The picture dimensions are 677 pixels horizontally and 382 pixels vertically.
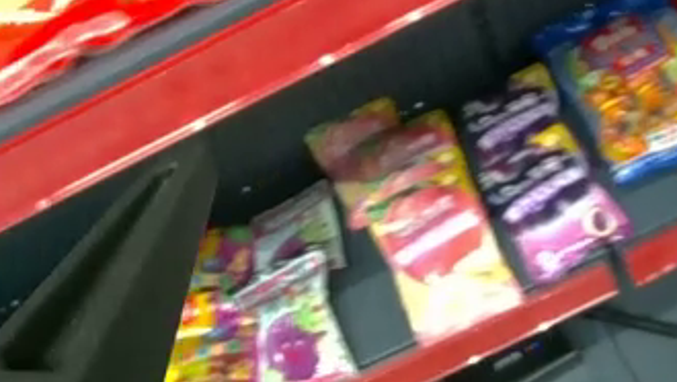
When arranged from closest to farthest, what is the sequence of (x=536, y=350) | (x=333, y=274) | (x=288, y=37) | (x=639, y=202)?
(x=288, y=37)
(x=639, y=202)
(x=333, y=274)
(x=536, y=350)

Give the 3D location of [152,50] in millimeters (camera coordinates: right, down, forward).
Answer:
(-95, -73, 370)

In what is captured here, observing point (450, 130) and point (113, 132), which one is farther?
point (450, 130)

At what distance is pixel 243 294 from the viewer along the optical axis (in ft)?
2.44

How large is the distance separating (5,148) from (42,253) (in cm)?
52.1

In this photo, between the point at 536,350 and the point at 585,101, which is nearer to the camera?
the point at 585,101

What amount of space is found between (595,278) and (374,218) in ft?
0.77

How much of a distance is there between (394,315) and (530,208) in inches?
6.99

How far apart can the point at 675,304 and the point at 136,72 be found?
866 mm

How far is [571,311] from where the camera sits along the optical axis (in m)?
0.65

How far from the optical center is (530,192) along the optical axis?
68.6 centimetres

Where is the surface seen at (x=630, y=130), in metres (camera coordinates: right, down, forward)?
(0.298, -0.061, 0.655)

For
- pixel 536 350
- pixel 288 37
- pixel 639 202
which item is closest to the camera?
pixel 288 37

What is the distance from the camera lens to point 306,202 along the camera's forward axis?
0.82 m

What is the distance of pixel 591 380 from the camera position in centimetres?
93.9

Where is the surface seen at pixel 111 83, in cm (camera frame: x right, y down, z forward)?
(-11.7, -5.6, 37.5)

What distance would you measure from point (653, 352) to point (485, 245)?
0.44 m

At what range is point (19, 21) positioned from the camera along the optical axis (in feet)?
1.26

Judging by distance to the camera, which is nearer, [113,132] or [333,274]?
[113,132]

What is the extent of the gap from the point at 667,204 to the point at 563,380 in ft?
1.38

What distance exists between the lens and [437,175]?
2.369 feet

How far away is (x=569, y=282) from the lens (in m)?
0.64

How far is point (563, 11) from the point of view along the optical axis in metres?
0.77
